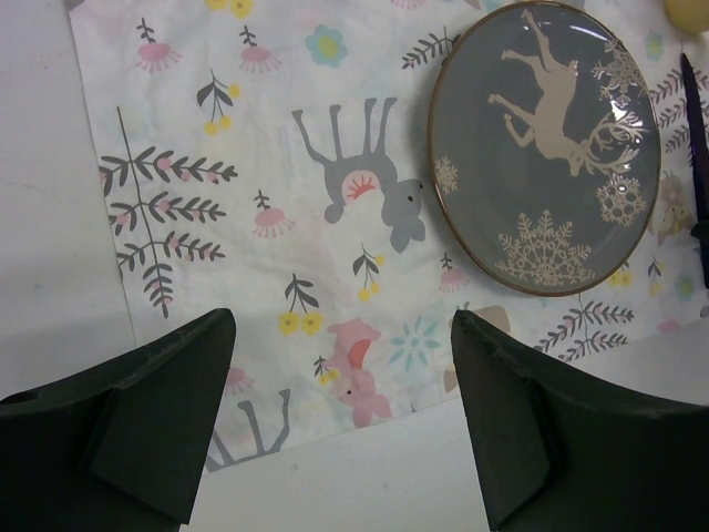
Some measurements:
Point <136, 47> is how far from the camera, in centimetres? Approximately 23.8 centimetres.
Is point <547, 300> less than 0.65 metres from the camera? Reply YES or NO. YES
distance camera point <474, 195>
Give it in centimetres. I'd say 30.1 centimetres.
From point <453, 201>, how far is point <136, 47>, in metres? About 0.210 metres.
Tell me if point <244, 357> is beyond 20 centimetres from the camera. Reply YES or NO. YES
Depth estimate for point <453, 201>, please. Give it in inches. Approximately 11.5 inches.
